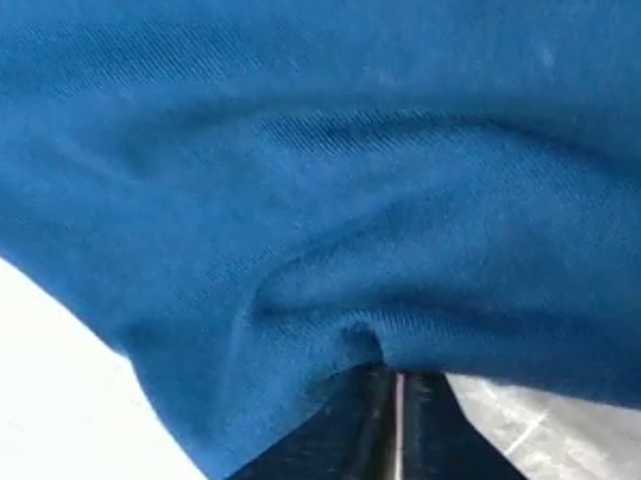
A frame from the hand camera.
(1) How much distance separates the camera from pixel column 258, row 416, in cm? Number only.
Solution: 17.2
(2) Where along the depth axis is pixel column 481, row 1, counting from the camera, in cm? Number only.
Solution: 12.1
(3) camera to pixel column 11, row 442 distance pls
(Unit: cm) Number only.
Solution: 24.7
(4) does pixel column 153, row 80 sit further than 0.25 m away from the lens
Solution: no
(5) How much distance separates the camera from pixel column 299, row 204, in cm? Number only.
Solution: 15.3
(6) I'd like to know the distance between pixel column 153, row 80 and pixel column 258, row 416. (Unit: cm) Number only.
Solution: 6.9
